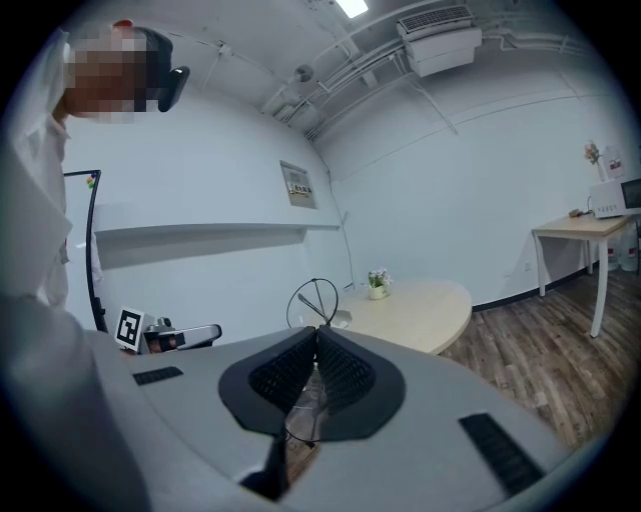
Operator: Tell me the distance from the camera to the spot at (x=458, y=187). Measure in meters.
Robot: Seen from the camera, the spot at (x=458, y=187) lies at a depth of 1.28 m.
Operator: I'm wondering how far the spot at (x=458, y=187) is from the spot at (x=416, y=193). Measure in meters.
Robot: The spot at (x=416, y=193) and the spot at (x=458, y=187) are 0.50 m apart.
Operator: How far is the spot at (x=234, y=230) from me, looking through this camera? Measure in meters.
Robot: The range from the camera to the spot at (x=234, y=230) is 1.08 m.
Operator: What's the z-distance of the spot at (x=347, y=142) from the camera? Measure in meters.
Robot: In camera coordinates, the spot at (x=347, y=142) has a depth of 1.96 m.
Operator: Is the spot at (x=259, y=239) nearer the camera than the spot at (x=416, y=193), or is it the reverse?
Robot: Between the spot at (x=259, y=239) and the spot at (x=416, y=193), the lens is nearest to the spot at (x=259, y=239).
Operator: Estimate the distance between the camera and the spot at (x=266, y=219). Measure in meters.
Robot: The spot at (x=266, y=219) lies at roughly 1.17 m from the camera.
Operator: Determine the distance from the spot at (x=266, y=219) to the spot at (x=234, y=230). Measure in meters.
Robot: The actual distance between the spot at (x=266, y=219) and the spot at (x=234, y=230) is close to 0.27 m.
